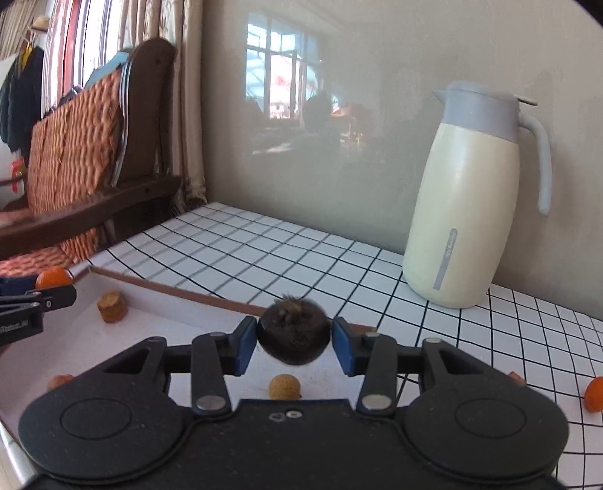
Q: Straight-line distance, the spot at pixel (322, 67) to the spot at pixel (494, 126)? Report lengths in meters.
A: 0.323
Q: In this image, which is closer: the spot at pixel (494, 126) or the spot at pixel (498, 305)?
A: spot at pixel (494, 126)
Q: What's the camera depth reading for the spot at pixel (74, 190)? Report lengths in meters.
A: 0.598
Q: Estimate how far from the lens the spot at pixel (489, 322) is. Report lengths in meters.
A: 0.298
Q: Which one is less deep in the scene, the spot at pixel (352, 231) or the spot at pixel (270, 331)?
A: spot at pixel (270, 331)
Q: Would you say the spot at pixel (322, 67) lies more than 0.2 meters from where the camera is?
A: yep
